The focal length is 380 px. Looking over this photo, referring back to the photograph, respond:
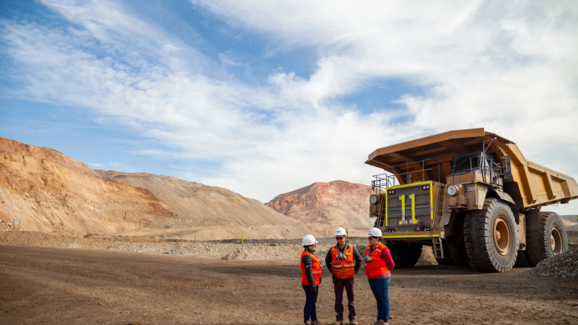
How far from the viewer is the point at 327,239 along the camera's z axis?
113 ft

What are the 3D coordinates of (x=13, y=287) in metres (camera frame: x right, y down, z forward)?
(-6.53, 2.97, 8.98)

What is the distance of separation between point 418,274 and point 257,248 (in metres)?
11.4

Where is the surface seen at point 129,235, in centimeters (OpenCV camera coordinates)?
(-1928, 884, 4572)

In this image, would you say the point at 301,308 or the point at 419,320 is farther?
the point at 301,308

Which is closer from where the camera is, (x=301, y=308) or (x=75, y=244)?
(x=301, y=308)

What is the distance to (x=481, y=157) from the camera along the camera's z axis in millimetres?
11141

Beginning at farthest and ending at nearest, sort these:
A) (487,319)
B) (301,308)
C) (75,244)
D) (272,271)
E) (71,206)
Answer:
(71,206), (75,244), (272,271), (301,308), (487,319)

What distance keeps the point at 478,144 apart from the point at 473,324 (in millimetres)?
7427

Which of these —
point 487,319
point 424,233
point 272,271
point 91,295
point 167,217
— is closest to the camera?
point 487,319

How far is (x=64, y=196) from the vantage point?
52.7 meters

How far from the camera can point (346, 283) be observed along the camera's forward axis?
5391mm

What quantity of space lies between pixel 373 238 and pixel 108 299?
5577mm

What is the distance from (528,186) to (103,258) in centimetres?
1846

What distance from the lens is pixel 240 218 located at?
77750mm

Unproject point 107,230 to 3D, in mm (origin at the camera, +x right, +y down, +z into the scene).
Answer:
(-24976, 9360, 52125)

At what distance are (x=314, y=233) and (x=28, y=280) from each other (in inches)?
2397

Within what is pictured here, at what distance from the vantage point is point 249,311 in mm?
6527

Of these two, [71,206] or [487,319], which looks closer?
[487,319]

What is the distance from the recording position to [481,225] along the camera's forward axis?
10031 millimetres

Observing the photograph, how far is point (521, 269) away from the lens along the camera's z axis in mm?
11586

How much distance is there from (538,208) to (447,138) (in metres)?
5.28

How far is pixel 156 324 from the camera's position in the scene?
18.3 feet
